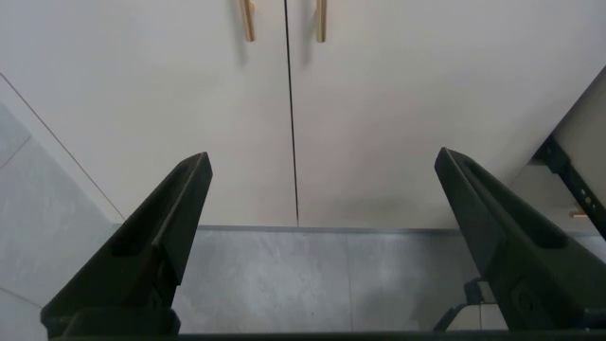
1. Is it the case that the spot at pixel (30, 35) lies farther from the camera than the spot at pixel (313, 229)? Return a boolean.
false
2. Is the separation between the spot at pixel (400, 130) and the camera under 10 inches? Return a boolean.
false
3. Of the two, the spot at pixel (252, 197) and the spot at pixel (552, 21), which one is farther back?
Probably the spot at pixel (252, 197).
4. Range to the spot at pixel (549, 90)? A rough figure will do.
It's about 17 inches away.
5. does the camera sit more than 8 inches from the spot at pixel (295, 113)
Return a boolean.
true
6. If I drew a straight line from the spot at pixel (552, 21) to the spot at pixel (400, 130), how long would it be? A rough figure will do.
That's roughly 9 inches.
